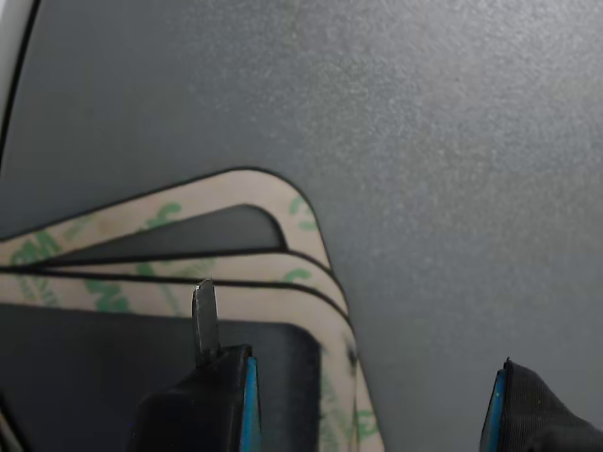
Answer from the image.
Figure out whether the spot at (x=61, y=297) or the spot at (x=291, y=405) is nearer the camera.
Answer: The spot at (x=61, y=297) is closer.
Distance from the spot at (x=122, y=295) to the spot at (x=291, y=405)?
Answer: The distance is about 7.5 centimetres.
Find out if the spot at (x=122, y=295) is farther than 10 centimetres from the camera
Answer: yes
